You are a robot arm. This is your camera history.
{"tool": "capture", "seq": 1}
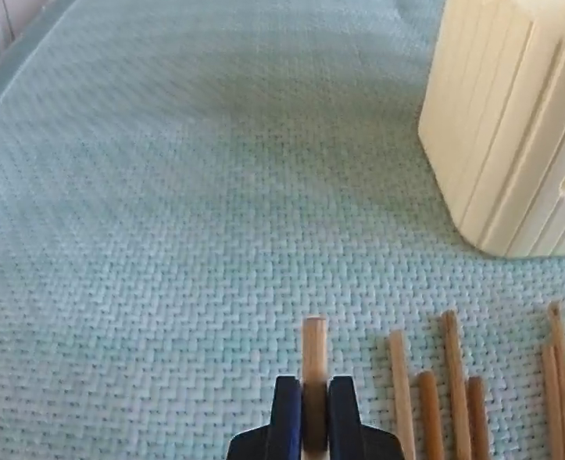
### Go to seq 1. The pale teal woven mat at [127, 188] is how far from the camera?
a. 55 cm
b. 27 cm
b. 27 cm

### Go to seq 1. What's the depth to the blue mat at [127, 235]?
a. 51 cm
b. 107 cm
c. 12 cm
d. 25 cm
d. 25 cm

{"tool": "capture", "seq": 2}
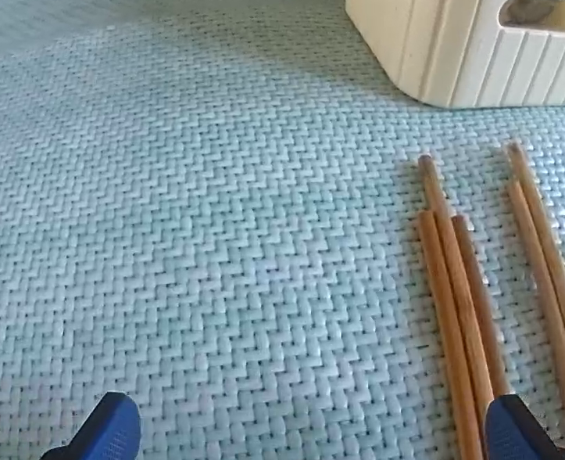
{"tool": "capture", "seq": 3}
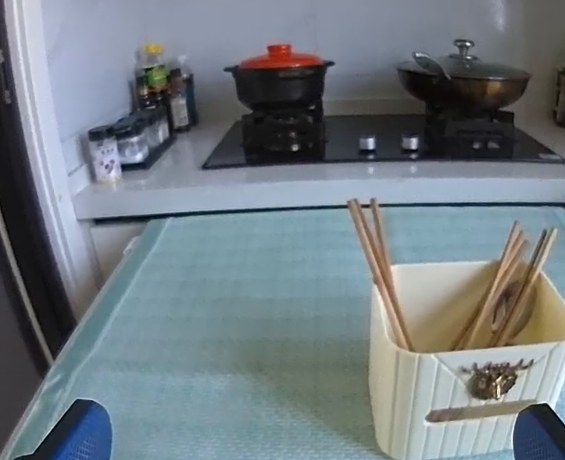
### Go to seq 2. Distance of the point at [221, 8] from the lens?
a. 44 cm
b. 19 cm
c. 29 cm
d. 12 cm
c. 29 cm

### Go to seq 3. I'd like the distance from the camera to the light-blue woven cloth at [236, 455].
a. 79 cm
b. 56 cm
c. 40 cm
c. 40 cm

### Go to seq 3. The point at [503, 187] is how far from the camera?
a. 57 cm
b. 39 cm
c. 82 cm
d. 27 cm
c. 82 cm

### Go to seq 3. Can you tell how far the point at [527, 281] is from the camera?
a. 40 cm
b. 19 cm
a. 40 cm

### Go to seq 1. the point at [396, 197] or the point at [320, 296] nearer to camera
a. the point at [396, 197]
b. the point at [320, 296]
b. the point at [320, 296]

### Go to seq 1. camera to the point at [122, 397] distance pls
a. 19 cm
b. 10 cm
a. 19 cm

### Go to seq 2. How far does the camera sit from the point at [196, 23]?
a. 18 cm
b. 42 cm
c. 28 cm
c. 28 cm

